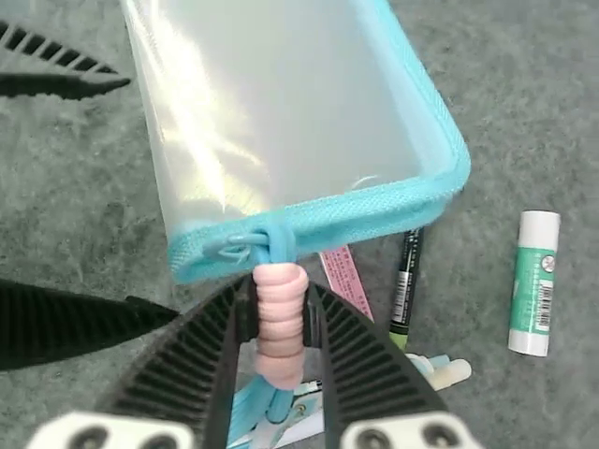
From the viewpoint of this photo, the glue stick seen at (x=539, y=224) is 24.9 centimeters away.
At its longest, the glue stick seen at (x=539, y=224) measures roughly 8.3 centimeters.
